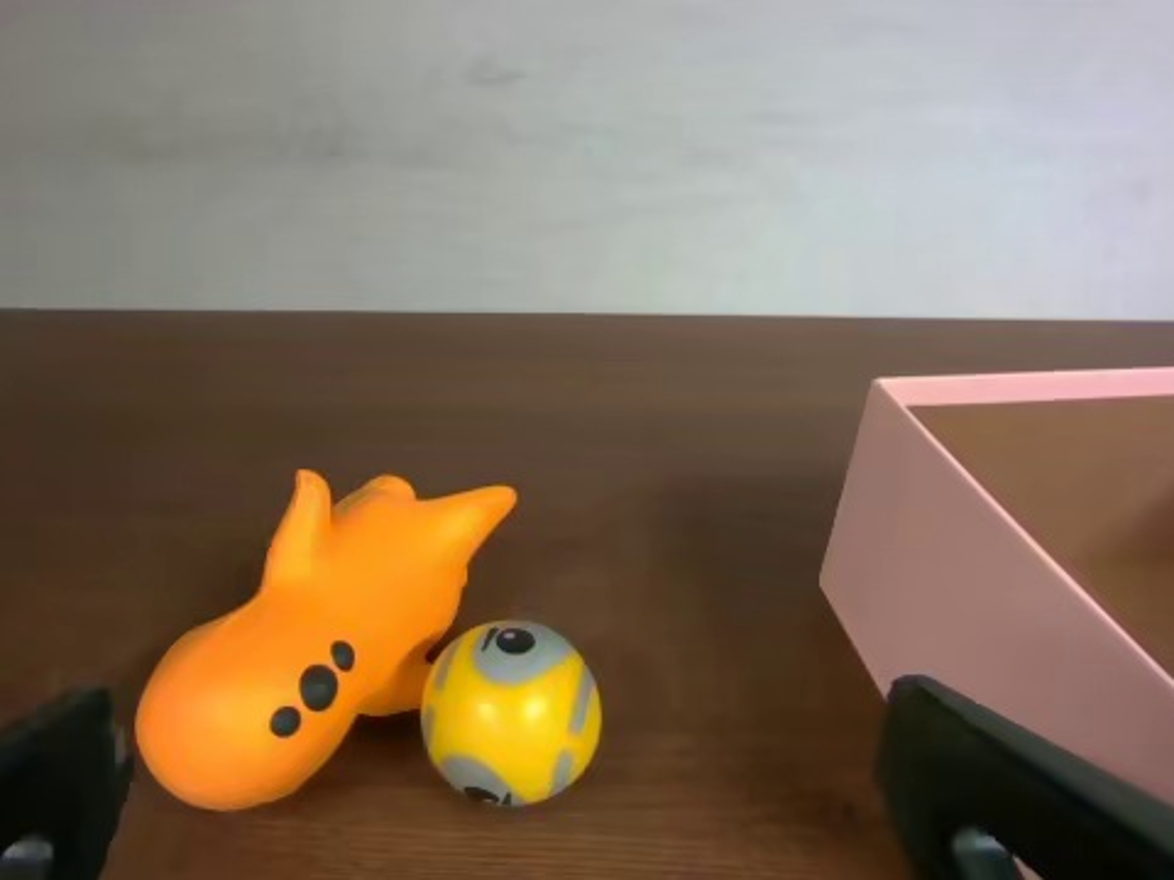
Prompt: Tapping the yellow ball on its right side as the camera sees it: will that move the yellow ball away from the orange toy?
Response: no

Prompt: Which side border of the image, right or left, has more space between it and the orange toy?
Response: right

